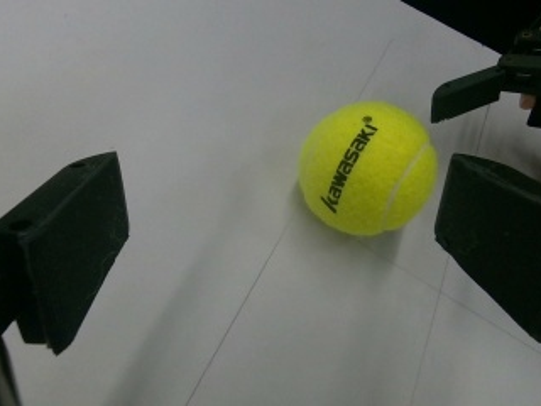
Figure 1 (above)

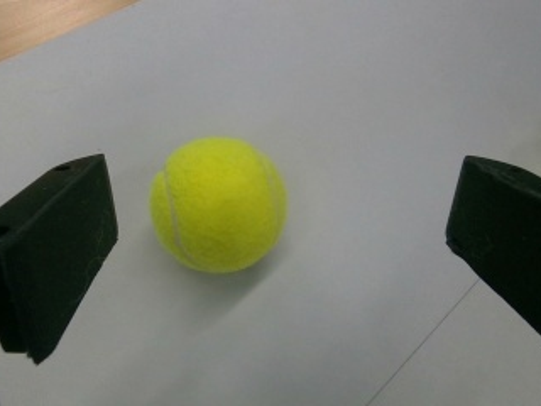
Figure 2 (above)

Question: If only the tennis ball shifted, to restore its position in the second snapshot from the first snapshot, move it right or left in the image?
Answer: Left.

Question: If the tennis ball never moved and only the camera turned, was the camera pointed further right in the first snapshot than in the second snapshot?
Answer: No.

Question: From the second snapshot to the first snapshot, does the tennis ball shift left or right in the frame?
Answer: Right.

